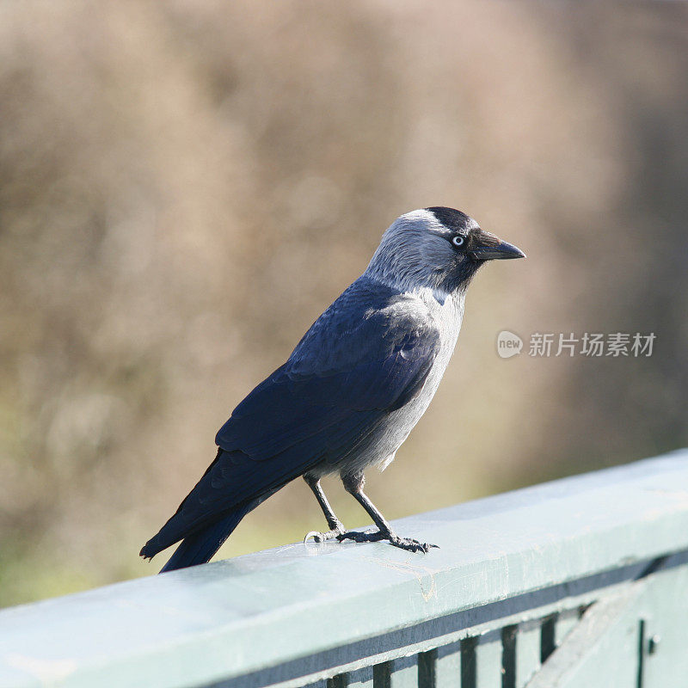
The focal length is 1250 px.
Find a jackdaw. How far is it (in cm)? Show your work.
Pixel: (345, 388)
Edge pixels: (175, 568), (479, 228)
Span in pixels = sqrt((479 - 175)**2 + (568 - 228)**2) = 456 px
True span ~ 29.0 cm
Depth = focal length * true span / span in pixels = 1250 * 29.0 / 456 = 79.5 cm
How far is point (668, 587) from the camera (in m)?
0.80
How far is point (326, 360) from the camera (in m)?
0.79
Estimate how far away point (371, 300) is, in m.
0.82
